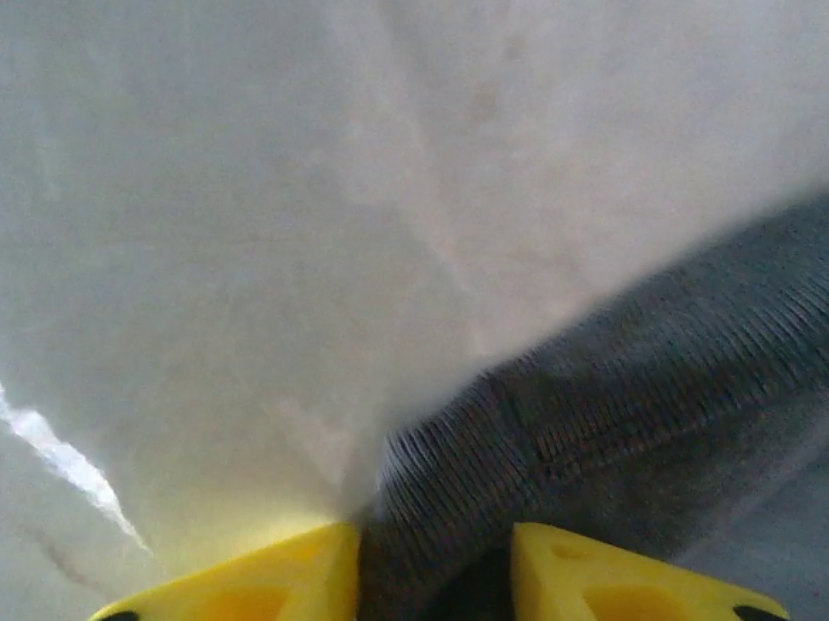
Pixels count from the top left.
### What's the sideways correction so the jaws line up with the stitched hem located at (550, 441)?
right by 1.7cm

